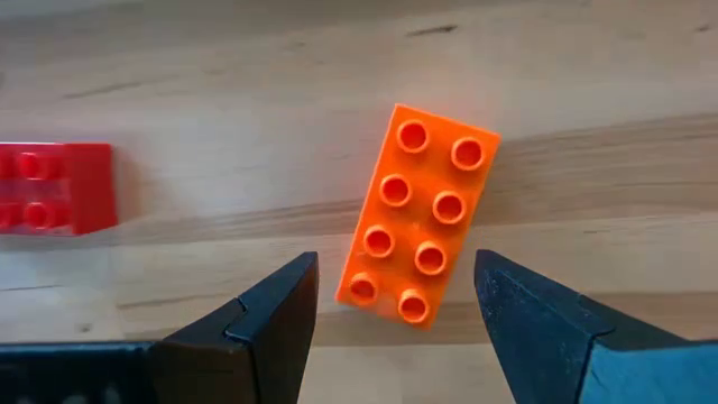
[request] lateral/vertical alignment correction for the small orange studded plastic brick @ (419, 213)
[reply] 0.2 inches to the right and 0.6 inches up
